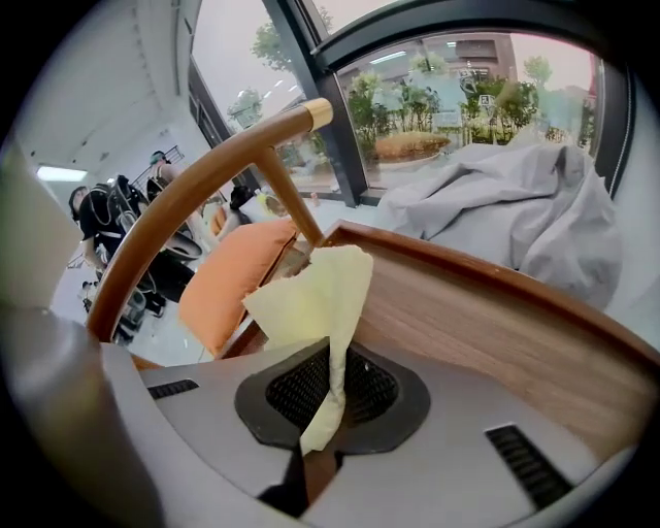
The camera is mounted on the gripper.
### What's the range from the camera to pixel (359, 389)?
0.078 m

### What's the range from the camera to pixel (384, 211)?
0.541 m

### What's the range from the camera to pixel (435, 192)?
0.406 m

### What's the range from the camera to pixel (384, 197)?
0.603 m

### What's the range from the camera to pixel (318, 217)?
0.838 m

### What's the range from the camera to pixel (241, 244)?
0.487 m

